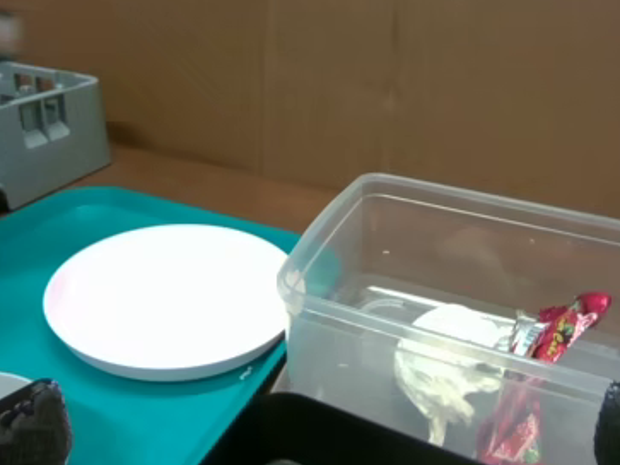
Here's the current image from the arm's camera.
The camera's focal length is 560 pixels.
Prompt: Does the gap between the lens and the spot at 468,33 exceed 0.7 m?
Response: no

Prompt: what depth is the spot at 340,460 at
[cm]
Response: 29.5 cm

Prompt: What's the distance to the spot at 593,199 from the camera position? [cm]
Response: 54.9 cm

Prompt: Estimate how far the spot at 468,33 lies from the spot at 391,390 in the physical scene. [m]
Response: 0.386 m

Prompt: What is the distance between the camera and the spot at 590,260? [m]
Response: 0.386 m

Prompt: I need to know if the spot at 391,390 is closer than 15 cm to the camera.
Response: no

